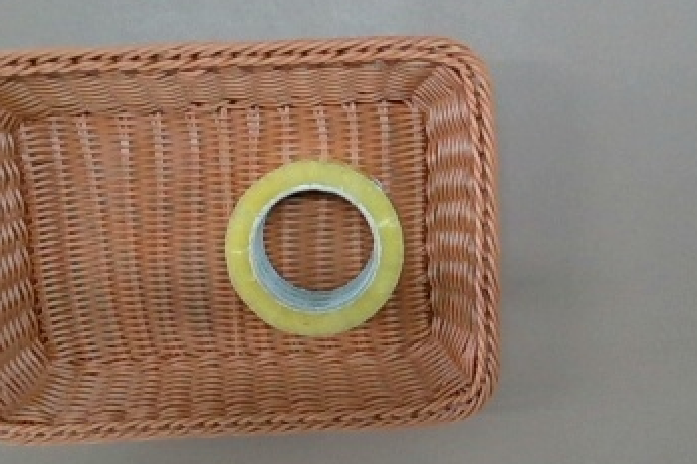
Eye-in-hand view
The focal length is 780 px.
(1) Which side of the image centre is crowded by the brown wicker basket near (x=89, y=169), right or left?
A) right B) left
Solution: B) left
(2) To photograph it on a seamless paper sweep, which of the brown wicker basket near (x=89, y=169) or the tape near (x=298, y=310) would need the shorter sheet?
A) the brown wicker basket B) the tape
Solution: B) the tape
